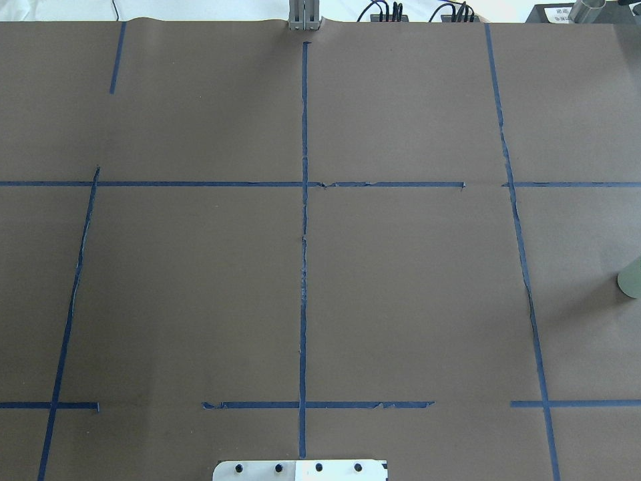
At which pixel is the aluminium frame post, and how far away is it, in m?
(303, 15), 0.991 m
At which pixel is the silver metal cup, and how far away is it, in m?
(583, 11), 1.077 m
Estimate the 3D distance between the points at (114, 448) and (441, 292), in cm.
59.5
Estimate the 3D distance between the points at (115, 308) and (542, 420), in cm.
73.6
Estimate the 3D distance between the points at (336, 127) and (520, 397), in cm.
59.5
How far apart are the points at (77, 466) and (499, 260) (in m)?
0.78
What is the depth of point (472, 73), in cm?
99.2
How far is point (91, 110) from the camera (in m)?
0.95
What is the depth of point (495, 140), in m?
0.94
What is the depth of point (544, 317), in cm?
81.1
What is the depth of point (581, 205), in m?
0.89
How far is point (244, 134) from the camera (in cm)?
93.6
